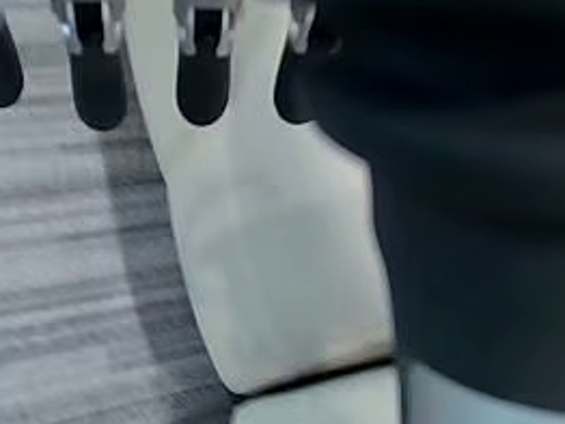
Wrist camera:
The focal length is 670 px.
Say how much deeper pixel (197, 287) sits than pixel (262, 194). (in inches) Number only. 5.2
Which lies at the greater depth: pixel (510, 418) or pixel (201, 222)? pixel (201, 222)
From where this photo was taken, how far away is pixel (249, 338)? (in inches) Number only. 21.3
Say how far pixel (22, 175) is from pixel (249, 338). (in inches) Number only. 11.6
